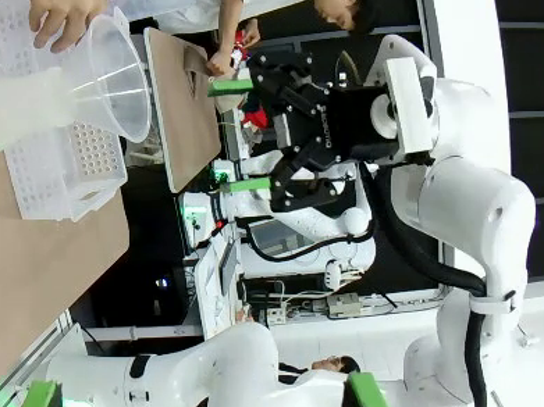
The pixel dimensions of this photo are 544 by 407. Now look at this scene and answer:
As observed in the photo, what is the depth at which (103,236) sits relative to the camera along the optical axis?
2.625 ft

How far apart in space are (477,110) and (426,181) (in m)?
0.099

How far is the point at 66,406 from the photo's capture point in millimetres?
732

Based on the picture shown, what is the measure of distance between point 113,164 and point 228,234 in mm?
1742

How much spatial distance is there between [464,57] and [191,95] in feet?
9.863

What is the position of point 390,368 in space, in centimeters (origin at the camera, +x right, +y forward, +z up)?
(98.3, 386.2, -131.1)

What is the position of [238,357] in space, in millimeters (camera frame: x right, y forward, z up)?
(-48, 738, -233)

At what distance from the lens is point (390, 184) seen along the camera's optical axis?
572mm

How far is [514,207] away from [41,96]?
17.19 inches

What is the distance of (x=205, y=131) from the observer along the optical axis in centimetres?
238.4

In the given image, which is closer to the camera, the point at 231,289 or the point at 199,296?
the point at 199,296

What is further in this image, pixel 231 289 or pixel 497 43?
pixel 497 43

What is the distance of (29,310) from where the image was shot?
54.4 cm

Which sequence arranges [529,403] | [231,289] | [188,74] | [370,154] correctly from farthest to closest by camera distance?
[529,403]
[231,289]
[188,74]
[370,154]

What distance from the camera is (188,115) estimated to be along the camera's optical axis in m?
2.097

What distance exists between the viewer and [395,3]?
438.1 cm

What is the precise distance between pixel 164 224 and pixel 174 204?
92mm

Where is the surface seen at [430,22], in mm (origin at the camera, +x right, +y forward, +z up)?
(1443, 4196, 1622)

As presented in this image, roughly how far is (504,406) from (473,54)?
115.21 inches

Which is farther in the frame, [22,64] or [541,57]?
[541,57]

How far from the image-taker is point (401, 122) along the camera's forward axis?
1.243 feet

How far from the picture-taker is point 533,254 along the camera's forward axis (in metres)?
4.641

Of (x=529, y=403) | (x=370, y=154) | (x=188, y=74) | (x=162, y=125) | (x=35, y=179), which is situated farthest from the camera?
(x=529, y=403)
